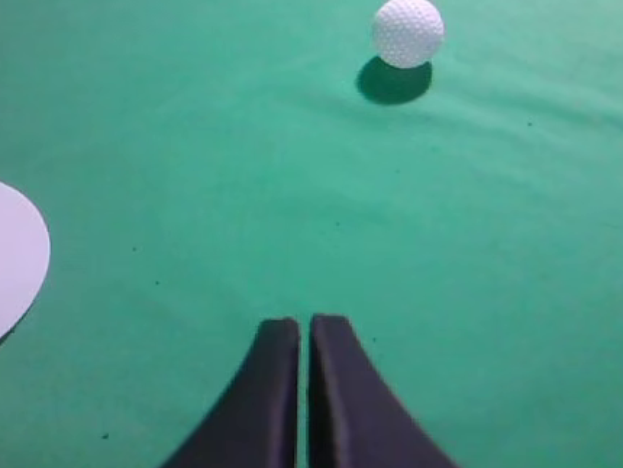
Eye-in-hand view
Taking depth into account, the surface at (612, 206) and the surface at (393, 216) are 0.10 metres apart.
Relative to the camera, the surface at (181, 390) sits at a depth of 0.30 metres.
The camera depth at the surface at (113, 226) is 0.36 metres.
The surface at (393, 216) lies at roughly 0.35 metres from the camera.
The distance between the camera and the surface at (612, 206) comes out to 0.34 metres.
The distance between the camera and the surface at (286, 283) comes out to 0.33 metres.
